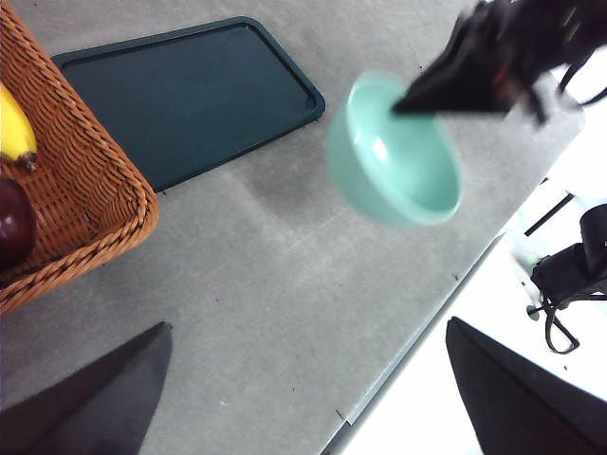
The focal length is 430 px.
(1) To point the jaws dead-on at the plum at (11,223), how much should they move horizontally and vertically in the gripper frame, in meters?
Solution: 0.190 meters to the left, then 0.022 meters down
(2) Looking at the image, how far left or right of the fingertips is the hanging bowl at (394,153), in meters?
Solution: 0.078 meters to the right
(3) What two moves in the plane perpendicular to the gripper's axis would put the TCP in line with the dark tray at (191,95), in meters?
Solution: 0.127 meters to the left, then 0.043 meters up
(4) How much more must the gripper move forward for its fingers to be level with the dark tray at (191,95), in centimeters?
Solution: 37.1 centimeters
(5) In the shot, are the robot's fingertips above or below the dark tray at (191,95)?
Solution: Below
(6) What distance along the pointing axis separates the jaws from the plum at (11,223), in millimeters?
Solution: 152 millimeters
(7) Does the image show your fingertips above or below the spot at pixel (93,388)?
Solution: Above
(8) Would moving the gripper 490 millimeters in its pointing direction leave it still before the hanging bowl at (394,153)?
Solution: No
